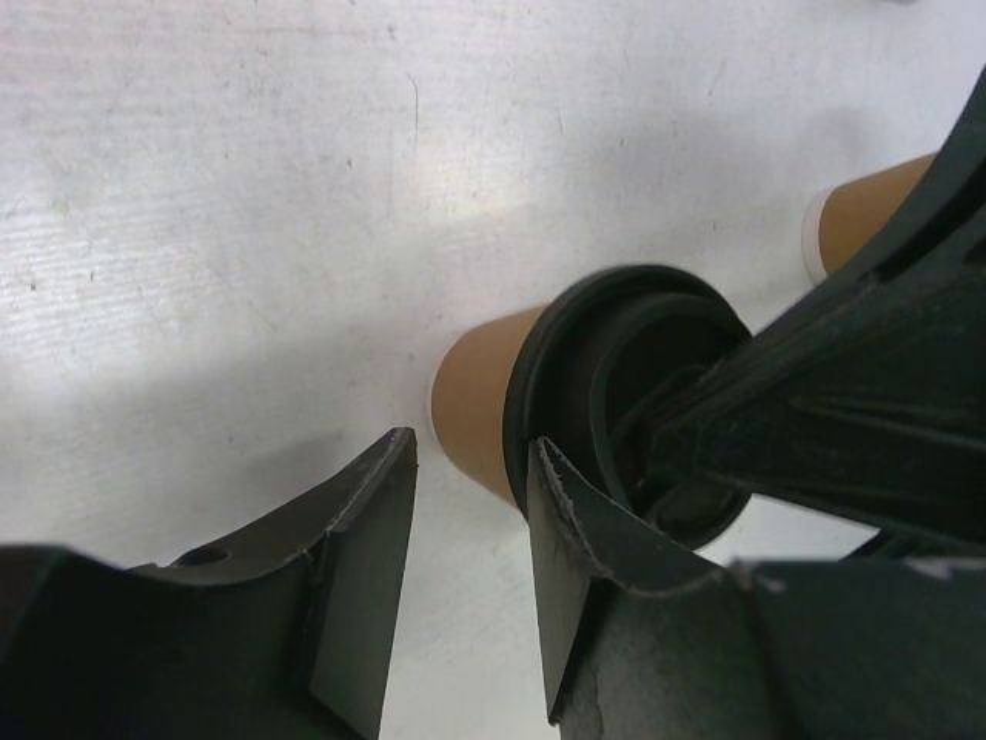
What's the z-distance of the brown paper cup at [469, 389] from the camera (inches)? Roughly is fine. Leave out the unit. 8
